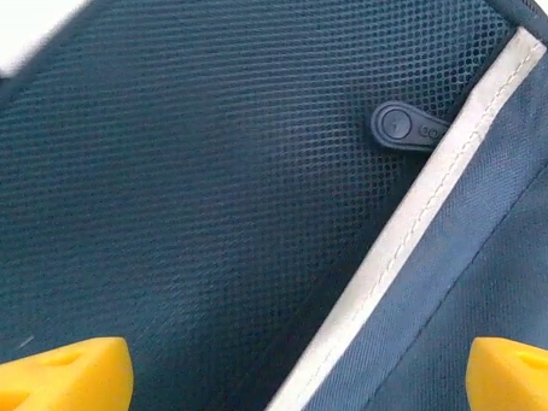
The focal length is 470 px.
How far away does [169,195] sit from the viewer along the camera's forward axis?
0.131m

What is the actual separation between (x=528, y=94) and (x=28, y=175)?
0.140 metres

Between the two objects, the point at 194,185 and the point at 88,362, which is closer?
the point at 88,362

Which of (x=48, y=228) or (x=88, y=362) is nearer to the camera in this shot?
(x=88, y=362)

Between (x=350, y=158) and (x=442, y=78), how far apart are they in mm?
37

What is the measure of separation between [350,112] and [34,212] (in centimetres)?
9.1

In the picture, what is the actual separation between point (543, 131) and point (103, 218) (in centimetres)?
12.7

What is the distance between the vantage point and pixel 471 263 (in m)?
0.134

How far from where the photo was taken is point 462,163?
128mm

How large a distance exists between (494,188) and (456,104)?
27mm

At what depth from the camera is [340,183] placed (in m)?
0.137

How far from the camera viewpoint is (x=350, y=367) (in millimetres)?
122

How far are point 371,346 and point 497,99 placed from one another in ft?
0.254

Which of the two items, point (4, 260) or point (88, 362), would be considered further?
point (4, 260)

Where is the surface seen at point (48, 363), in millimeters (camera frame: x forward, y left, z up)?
(81, 38, -27)

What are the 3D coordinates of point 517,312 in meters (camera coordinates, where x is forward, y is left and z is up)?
(0.134, -0.069, -0.031)

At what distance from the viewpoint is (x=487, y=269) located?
0.441 ft

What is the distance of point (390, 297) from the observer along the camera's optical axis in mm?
123

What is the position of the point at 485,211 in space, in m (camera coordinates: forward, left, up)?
(0.131, -0.059, -0.002)

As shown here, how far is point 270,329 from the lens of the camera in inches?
5.28

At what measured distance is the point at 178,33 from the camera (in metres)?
0.132
